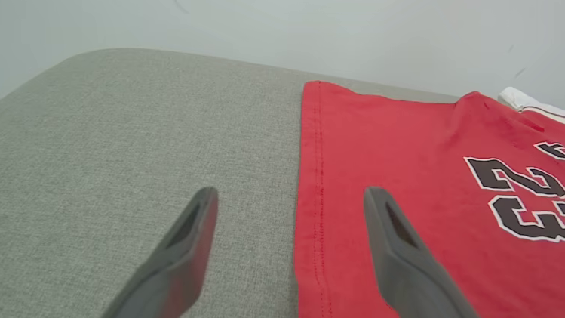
From the camera's viewpoint, the closer of the point at column 63, row 90 and the point at column 262, row 232 is the point at column 262, row 232.
By my estimate, the point at column 26, row 274 is 189 mm from the camera.
Along the camera's viewing axis, the point at column 219, row 115 is 319 mm out.
The real-world distance between the point at column 63, row 90 and the point at column 347, row 97 is approximately 273 mm.
Of the point at column 204, row 115 and the point at column 148, row 24, the more remote from the camera is the point at column 148, row 24.
The point at column 347, row 97 has a depth from the camera of 361 mm.
